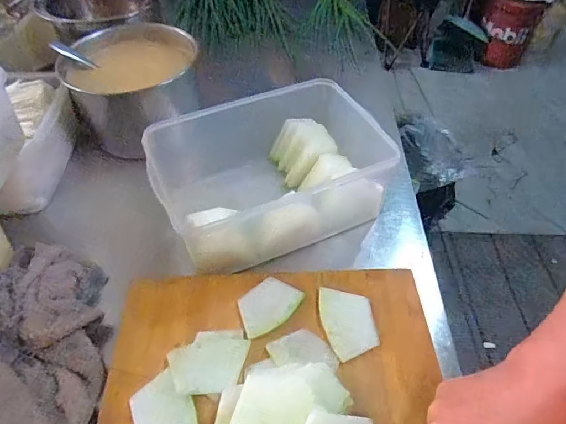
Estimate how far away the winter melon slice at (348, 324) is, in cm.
43.8
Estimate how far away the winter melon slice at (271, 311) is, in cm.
45.5
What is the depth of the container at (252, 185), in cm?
55.1
